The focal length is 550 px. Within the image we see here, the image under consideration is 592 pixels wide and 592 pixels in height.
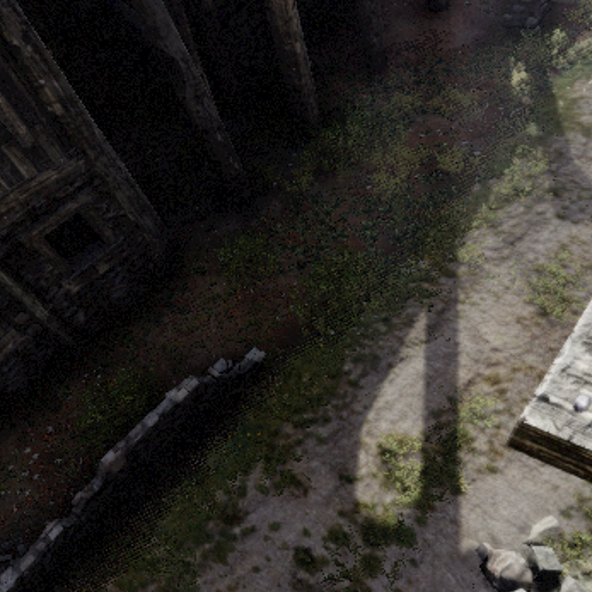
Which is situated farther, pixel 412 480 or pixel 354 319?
pixel 354 319

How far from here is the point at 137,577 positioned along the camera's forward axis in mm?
6435

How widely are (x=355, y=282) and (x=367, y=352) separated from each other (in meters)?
1.20

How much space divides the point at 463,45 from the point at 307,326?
8.27m

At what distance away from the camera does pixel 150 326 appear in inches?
382

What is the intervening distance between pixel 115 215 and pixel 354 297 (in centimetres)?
427

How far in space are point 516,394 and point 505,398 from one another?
13cm

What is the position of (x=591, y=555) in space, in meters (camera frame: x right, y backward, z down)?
(3.17, -6.08, 2.85)

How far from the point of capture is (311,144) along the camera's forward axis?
1230 centimetres

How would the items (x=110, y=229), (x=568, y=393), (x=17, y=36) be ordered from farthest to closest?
1. (x=110, y=229)
2. (x=17, y=36)
3. (x=568, y=393)

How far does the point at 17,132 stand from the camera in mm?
7592

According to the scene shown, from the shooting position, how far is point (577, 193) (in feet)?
32.2

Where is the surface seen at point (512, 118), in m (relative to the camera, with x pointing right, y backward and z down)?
(4.00, -11.68, -3.24)

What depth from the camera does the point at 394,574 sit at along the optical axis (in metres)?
6.14

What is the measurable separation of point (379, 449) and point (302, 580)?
1.98 metres

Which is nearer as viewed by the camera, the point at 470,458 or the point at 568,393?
the point at 568,393

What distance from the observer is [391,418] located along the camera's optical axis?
753 cm

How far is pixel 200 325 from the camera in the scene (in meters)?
9.58

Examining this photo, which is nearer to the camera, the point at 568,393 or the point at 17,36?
the point at 568,393

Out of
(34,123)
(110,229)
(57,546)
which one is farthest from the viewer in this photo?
(110,229)

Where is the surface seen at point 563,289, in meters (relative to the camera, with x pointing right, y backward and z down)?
(3.79, -8.61, -0.01)

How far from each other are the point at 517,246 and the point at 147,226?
20.0 feet

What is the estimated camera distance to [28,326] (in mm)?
8736
